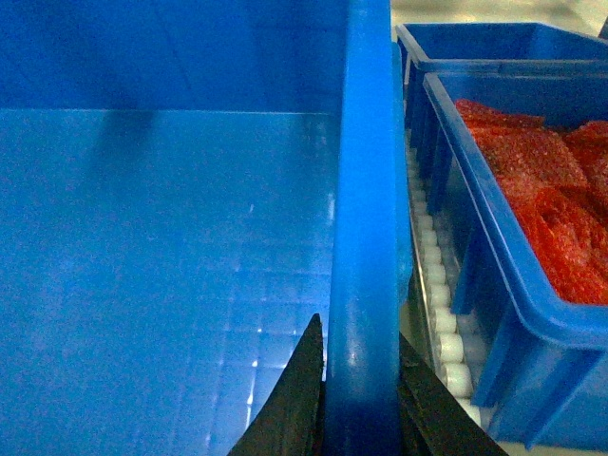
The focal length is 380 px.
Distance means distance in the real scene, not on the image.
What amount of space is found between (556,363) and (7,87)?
1.524 feet

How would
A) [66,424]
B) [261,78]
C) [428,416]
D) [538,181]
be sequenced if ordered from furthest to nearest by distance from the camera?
[538,181]
[261,78]
[66,424]
[428,416]

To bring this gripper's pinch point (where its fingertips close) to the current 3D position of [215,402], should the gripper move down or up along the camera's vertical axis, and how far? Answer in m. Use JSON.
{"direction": "down", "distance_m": 0.075}

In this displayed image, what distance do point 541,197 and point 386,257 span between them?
0.414 m

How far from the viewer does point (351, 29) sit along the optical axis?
0.138 m

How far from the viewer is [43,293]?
0.857ft

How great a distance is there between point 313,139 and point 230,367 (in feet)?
0.597

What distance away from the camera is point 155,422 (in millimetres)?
216

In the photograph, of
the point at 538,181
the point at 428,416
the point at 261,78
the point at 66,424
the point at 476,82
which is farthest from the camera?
the point at 476,82

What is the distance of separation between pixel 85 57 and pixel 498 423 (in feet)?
1.414

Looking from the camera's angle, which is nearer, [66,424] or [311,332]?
[311,332]

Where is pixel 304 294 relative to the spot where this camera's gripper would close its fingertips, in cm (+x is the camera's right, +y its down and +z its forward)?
(-1.3, 1.7, 14.9)

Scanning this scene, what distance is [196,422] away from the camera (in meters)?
0.218

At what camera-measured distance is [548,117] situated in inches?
22.74

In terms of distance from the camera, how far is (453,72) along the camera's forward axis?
54.7 centimetres

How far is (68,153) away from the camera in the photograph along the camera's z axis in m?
0.317

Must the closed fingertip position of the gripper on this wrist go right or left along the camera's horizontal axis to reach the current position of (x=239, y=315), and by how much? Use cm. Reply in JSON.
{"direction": "left", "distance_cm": 5.5}

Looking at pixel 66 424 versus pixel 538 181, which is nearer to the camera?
pixel 66 424

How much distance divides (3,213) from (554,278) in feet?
1.451

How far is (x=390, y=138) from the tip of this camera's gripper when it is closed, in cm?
5.3

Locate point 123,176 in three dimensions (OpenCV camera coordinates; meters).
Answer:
(-0.150, -0.047, 0.303)

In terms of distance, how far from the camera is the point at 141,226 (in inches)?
11.12

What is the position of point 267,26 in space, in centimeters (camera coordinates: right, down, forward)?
(-2.8, -13.9, 25.0)

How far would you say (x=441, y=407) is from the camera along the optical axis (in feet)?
0.222

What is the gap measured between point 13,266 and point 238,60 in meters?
0.222

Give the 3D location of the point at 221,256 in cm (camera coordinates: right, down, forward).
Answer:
(-6.2, 1.5, 26.7)

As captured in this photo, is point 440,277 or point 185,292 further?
point 440,277
